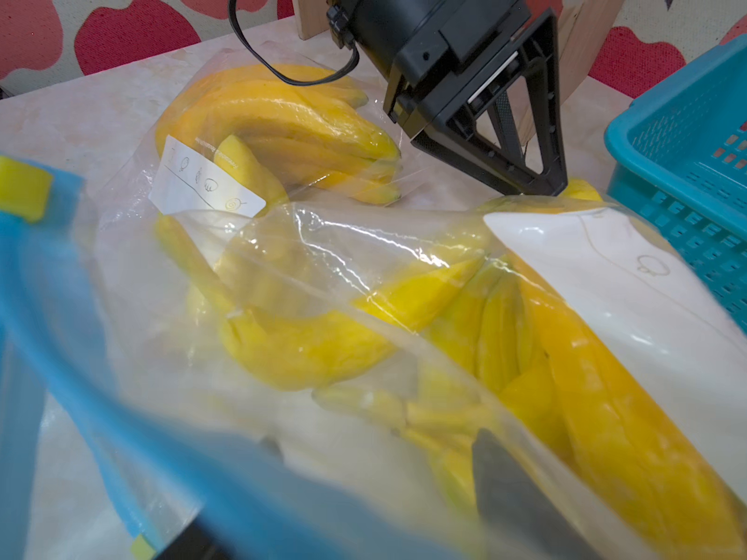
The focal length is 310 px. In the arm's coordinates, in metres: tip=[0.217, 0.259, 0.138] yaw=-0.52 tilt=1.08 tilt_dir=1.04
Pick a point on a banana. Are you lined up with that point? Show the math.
Banana: at (258, 108)
Spot straight below the gripper: (373, 479)
Offset right in the picture ≈ -0.092 m
Offset up in the picture ≈ 0.219 m
Picture right, in the arm's axes = (cos(yaw), sin(yaw)) = (cos(-0.52), sin(-0.52)) = (0.868, -0.497)
Picture up, in the arm's axes = (-sin(yaw), cos(yaw)) = (0.497, 0.868)
Move = offset right × picture right + offset up × picture up = -0.092 × (0.868, -0.497) + 0.219 × (0.497, 0.868) = (0.029, 0.236) m
Target = tip + move = (0.217, 0.259) + (0.029, 0.236) = (0.246, 0.495) m
Length of the move = √(0.029² + 0.236²) = 0.238 m
Lined up (within 0.02 m)? 0.238 ≥ 0.02, so no
